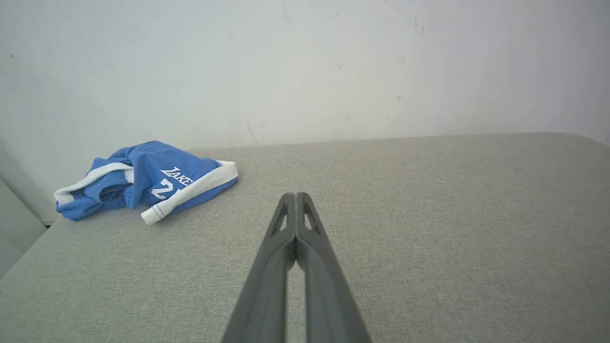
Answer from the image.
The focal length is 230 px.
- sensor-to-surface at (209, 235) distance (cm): 29
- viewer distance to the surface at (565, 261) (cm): 23
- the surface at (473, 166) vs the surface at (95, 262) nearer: surface at (95, 262)
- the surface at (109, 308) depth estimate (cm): 23
